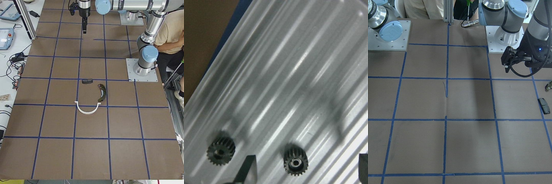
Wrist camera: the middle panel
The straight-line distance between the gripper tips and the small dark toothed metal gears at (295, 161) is 0.010 meters.
